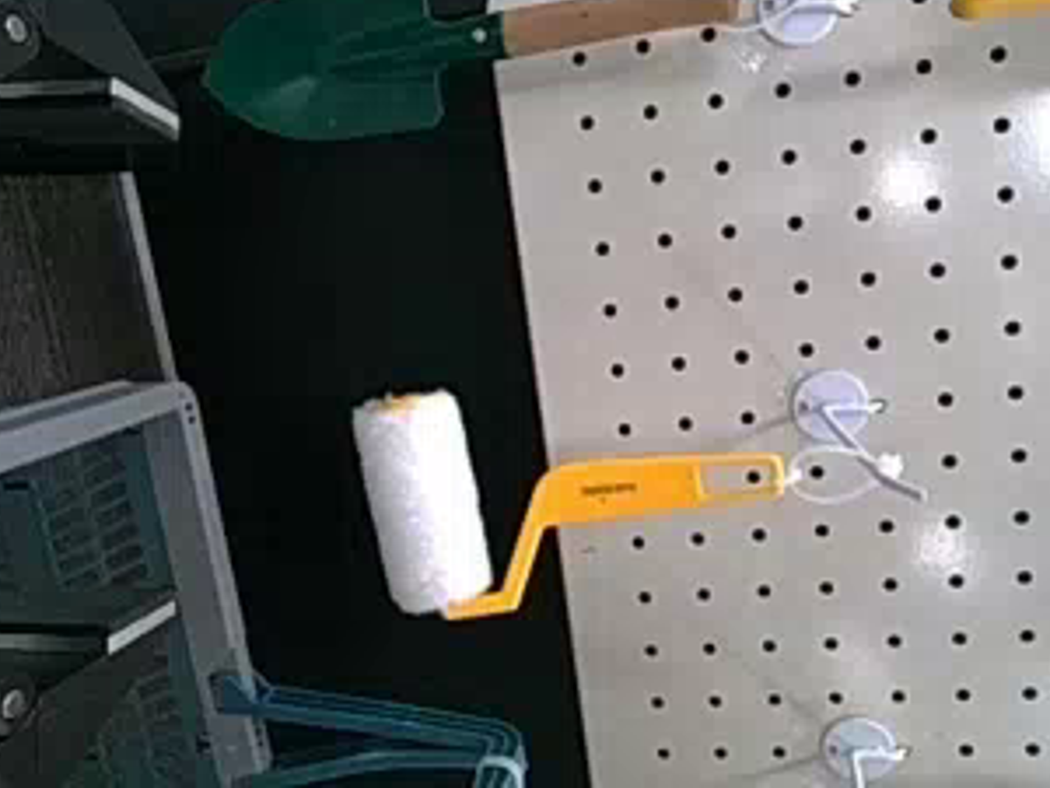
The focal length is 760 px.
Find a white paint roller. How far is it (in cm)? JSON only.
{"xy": [407, 429], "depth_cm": 28.2}
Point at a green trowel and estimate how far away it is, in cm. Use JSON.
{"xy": [330, 61], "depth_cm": 30.2}
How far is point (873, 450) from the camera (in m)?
0.332
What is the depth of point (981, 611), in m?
0.330
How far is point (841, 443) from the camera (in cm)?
33.3
